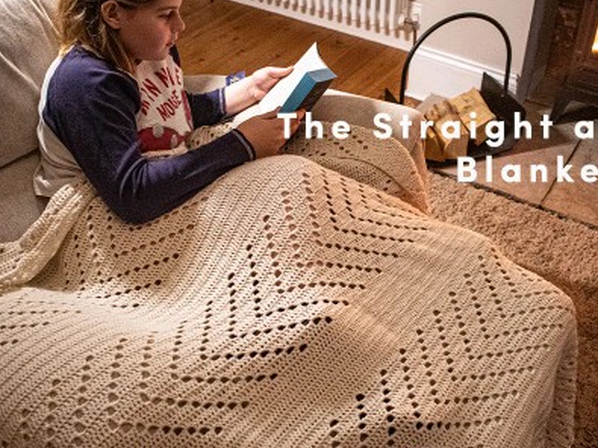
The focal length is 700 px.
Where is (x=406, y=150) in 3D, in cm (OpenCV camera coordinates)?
(23, -16, 147)

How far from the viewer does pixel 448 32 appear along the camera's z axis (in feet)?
8.41

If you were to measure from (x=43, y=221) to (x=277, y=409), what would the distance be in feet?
1.93

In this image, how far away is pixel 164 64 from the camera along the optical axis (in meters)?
1.46

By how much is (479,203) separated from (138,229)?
1.27 metres

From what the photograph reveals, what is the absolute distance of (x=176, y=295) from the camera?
1.21 metres

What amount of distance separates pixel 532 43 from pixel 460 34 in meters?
0.26

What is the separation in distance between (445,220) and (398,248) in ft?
3.17

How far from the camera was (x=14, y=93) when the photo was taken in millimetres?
1431

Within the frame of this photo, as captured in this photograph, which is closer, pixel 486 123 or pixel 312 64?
pixel 312 64

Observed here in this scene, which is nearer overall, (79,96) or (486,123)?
(79,96)

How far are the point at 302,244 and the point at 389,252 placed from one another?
16cm

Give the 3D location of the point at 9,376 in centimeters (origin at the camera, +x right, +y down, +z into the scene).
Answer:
(-43, 23, 106)

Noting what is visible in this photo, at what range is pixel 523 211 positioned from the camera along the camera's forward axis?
2154mm

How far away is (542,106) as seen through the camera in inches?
103

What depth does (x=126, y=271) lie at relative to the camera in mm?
1253

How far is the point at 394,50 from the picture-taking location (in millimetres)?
3135

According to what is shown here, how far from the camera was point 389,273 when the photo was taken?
3.84ft

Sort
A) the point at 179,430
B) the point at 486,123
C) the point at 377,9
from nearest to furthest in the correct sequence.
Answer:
the point at 179,430 → the point at 486,123 → the point at 377,9

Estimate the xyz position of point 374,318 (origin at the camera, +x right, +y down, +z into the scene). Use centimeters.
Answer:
(12, 15, 111)

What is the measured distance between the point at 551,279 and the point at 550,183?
477mm

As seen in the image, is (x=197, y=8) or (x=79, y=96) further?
(x=197, y=8)

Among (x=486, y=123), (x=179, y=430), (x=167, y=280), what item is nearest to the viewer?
(x=179, y=430)
